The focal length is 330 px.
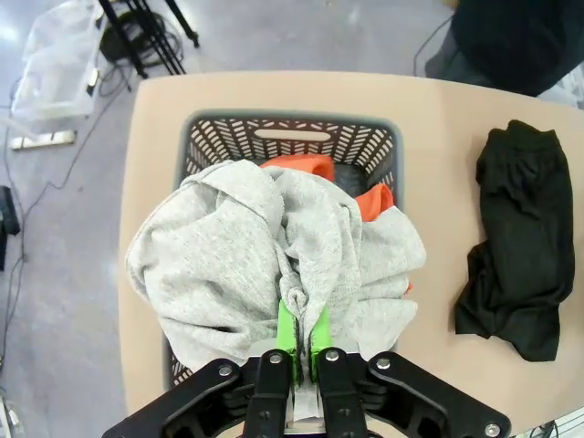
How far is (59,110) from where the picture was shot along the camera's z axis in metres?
1.312

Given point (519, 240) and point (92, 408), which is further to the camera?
point (92, 408)

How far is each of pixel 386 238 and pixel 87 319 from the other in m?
1.512

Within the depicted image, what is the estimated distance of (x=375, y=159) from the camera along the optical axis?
382mm

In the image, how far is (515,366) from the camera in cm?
40.0

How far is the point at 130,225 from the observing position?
0.432m

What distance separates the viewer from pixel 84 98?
1.310 m

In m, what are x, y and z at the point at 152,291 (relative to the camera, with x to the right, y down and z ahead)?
(-0.069, 0.036, 0.152)

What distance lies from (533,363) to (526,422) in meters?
0.117

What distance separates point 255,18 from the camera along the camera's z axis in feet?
4.786

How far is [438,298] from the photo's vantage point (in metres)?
0.417

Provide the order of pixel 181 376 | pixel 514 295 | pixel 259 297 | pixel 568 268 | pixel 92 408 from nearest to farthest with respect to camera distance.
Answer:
pixel 259 297 → pixel 181 376 → pixel 514 295 → pixel 568 268 → pixel 92 408

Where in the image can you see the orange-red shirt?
[301, 166]

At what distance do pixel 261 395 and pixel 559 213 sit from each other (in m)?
0.544

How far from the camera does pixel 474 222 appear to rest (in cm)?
43.0

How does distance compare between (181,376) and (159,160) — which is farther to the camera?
(159,160)

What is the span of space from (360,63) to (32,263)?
1.893 metres

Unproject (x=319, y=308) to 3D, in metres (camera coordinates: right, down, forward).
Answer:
(0.012, 0.038, 0.135)
